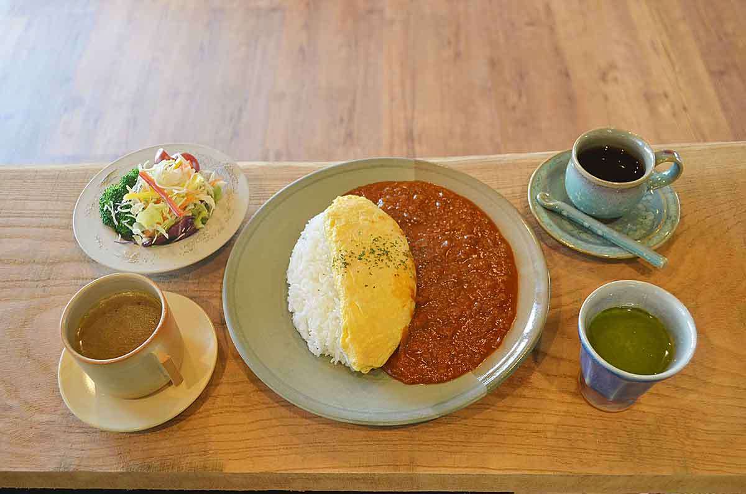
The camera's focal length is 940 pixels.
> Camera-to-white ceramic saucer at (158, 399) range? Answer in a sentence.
The white ceramic saucer at (158, 399) lies at roughly 766 millimetres from the camera.
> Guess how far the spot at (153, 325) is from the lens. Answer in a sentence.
From the viewpoint of this photo, the spot at (153, 325) is 752 millimetres away.
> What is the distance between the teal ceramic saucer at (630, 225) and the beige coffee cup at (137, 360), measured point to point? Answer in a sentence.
From the teal ceramic saucer at (630, 225) to the beige coffee cup at (137, 360) it is 458 millimetres.
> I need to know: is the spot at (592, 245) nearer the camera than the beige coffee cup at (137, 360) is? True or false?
False
